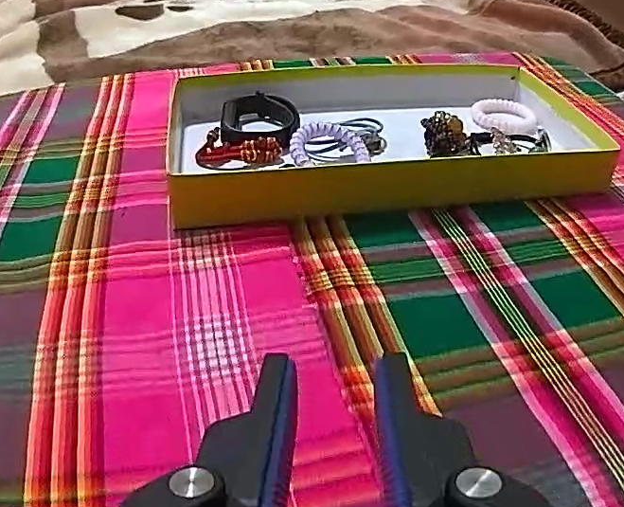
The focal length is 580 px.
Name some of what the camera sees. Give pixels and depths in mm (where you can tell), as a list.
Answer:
- brown blanket (178, 12): 842 mm
- lilac coil ring (327, 142)
- pink coil ring (505, 112)
- yellow-green tray (396, 190): 323 mm
- black band (258, 117)
- plaid cloth (197, 316): 260 mm

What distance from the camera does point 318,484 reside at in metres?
0.193

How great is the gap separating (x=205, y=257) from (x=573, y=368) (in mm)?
187

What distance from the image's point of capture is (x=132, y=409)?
216mm

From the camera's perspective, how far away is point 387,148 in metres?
0.391

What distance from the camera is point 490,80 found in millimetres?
452

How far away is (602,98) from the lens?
19.59 inches

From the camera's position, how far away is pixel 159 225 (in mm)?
318

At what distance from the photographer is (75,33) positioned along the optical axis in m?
0.791

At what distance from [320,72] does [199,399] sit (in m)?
0.289

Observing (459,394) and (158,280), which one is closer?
(459,394)

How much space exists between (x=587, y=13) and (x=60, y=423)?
1.007 meters

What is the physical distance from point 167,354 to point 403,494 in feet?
0.589

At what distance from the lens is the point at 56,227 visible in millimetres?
311

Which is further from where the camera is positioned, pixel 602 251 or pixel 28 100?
pixel 28 100

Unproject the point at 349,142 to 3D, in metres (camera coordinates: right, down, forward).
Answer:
(0.025, -0.073, 0.378)

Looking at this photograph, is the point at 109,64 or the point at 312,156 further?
the point at 109,64

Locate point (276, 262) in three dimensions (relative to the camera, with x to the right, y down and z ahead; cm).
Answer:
(-1.8, 0.4, 29.3)
